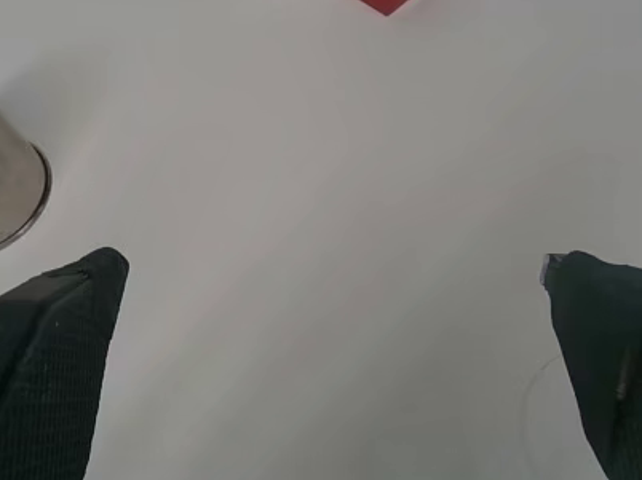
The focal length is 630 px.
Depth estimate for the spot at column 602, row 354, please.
Roughly 8.4 cm

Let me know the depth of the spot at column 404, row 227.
Roughly 24.5 cm

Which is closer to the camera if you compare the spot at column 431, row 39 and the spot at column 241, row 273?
The spot at column 241, row 273

